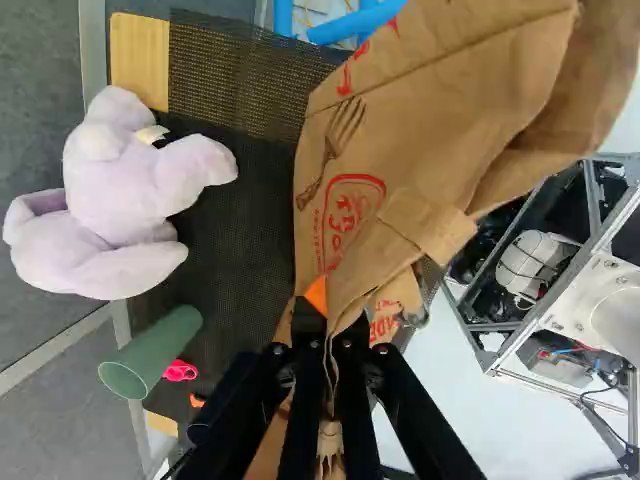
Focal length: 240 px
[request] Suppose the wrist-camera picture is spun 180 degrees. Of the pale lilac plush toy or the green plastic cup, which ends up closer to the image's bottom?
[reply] the pale lilac plush toy
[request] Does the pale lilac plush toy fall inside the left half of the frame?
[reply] yes
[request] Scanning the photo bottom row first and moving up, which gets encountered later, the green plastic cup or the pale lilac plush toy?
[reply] the pale lilac plush toy
